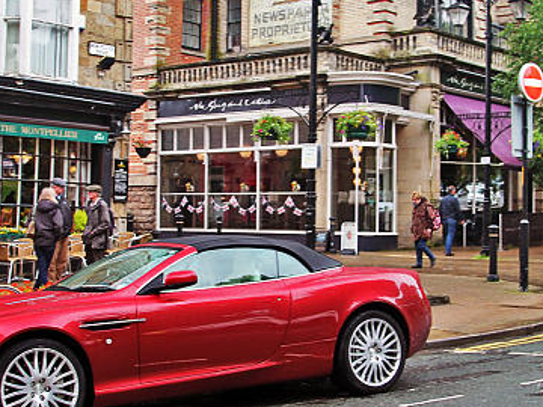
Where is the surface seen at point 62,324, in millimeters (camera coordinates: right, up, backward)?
(-1595, -926, -6773)

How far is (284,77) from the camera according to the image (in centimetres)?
2987

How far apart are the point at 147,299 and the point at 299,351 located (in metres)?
1.47

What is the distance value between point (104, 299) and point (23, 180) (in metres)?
12.7

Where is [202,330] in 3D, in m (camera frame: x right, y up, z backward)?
(-0.56, -1.04, -7.26)

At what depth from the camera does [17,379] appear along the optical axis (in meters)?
6.60

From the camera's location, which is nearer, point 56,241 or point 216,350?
point 216,350

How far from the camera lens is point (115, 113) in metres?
20.3

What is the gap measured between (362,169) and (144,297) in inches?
856

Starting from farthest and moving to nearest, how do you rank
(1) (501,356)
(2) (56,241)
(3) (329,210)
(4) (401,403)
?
(3) (329,210)
(2) (56,241)
(1) (501,356)
(4) (401,403)

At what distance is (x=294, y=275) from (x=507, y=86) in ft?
77.2

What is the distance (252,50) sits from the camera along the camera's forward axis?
113ft

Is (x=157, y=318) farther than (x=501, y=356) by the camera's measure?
No

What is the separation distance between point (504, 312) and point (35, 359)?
9060 millimetres

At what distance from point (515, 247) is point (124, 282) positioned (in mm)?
23811

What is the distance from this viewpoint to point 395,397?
8036 millimetres

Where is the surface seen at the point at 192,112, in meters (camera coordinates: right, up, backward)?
(-2.93, 3.38, -32.66)

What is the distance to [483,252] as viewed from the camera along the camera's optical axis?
25.8 metres

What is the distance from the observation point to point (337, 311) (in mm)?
7935

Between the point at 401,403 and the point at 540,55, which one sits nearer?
the point at 401,403

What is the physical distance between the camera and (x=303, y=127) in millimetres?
29558

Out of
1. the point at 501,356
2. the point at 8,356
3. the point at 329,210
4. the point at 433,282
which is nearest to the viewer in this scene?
the point at 8,356

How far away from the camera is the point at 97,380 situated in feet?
22.6
